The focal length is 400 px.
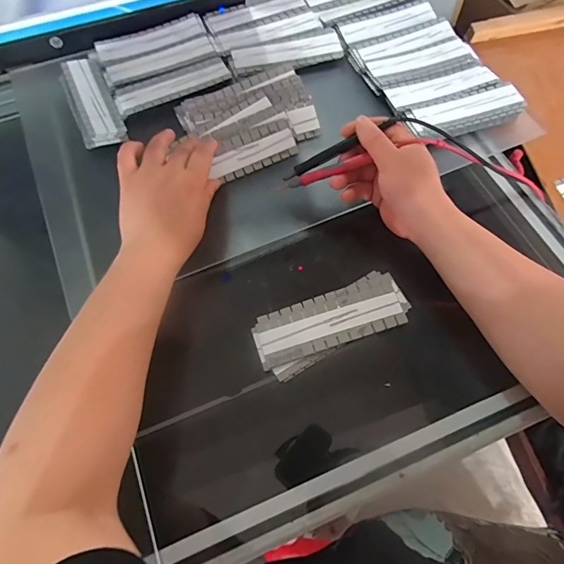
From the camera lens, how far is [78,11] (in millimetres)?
460

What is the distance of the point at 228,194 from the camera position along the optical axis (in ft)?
1.342

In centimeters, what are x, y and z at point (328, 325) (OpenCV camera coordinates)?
(3.9, 3.7, 33.8)

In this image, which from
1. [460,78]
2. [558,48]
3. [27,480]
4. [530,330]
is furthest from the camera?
[558,48]

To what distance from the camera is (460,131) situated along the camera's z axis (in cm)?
43.3

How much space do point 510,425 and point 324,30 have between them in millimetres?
485

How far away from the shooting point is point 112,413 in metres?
0.262

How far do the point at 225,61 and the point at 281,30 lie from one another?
0.088m

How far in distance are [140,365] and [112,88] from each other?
1.113 feet

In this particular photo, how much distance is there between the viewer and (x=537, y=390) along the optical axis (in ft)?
0.975

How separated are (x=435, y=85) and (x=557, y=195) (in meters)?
0.193

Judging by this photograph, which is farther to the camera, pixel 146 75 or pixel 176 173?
pixel 146 75

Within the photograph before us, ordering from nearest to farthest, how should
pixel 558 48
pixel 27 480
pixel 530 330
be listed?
1. pixel 27 480
2. pixel 530 330
3. pixel 558 48

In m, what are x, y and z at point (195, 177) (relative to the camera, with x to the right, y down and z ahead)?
(-0.075, -0.091, 0.346)

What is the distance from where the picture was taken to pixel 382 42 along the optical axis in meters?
0.490

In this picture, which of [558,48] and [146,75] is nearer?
[146,75]

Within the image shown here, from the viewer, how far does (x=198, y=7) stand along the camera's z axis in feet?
1.659

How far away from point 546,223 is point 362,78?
262mm

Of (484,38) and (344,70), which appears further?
(484,38)

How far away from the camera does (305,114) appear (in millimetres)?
433

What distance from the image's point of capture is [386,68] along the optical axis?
0.468 metres

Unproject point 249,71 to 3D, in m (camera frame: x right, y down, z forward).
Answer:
(-0.039, -0.248, 0.469)
